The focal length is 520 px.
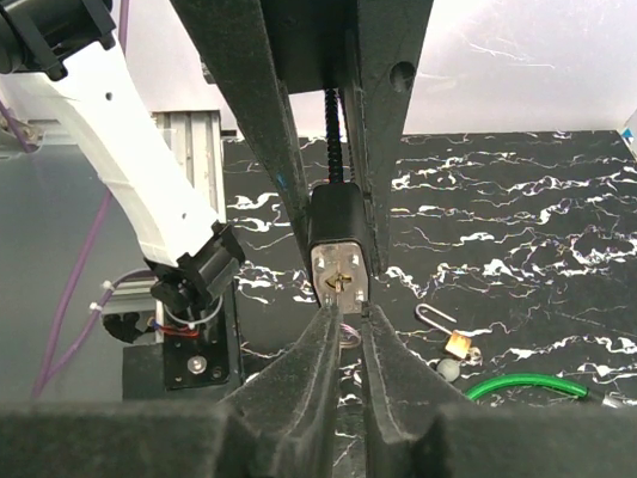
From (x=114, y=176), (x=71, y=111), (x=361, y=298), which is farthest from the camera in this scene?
(x=114, y=176)

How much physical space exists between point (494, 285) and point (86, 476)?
0.705 m

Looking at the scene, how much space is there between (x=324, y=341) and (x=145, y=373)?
0.509 metres

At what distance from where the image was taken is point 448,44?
2.466 ft

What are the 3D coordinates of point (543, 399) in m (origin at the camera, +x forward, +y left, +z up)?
(0.603, -0.272, -0.194)

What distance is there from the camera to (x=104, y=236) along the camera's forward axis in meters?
0.666

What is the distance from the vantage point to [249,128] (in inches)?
6.36

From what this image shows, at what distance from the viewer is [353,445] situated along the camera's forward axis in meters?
0.553

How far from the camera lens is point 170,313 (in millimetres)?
597

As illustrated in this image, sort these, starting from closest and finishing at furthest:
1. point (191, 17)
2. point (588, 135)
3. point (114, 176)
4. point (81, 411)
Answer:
point (81, 411)
point (191, 17)
point (114, 176)
point (588, 135)

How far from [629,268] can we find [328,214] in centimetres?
72.6

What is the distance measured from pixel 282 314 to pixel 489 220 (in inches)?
13.38

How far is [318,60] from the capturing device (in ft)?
0.596

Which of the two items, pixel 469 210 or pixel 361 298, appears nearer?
pixel 361 298

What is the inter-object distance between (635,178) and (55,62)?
2.825 feet

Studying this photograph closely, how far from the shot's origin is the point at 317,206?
0.565 feet

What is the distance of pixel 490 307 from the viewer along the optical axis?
668 mm

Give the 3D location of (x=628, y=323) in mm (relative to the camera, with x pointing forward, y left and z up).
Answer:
(677, -426, -116)

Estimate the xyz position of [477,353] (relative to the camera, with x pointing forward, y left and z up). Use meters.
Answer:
(0.629, -0.198, -0.142)

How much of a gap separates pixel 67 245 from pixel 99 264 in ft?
0.164

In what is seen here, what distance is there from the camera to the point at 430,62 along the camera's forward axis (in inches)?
30.59

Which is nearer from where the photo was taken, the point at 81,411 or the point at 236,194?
the point at 81,411

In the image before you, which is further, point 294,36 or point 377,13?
point 294,36
